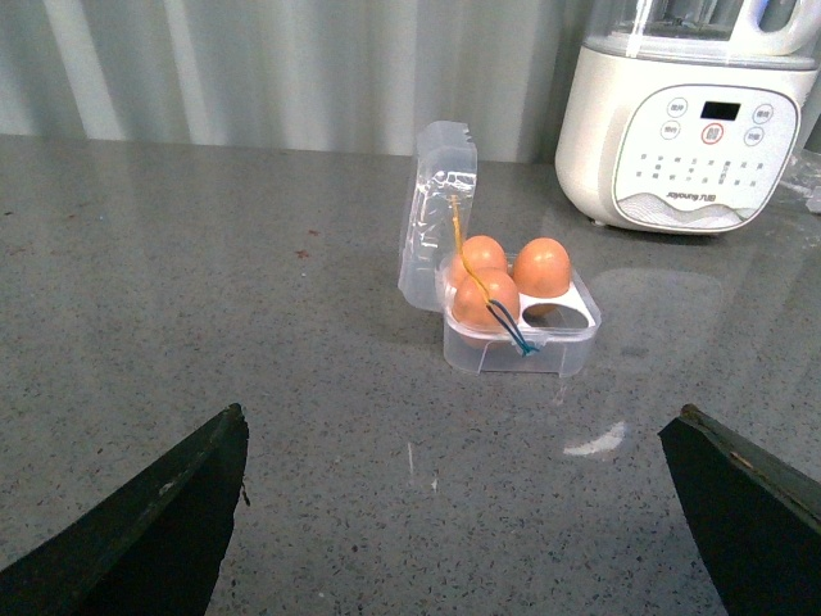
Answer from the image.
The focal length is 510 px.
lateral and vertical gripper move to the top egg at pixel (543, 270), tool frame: Right: 8.2 cm, down: 7.7 cm
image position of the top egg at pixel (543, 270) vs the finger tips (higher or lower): Higher
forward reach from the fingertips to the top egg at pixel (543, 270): 23.7 cm
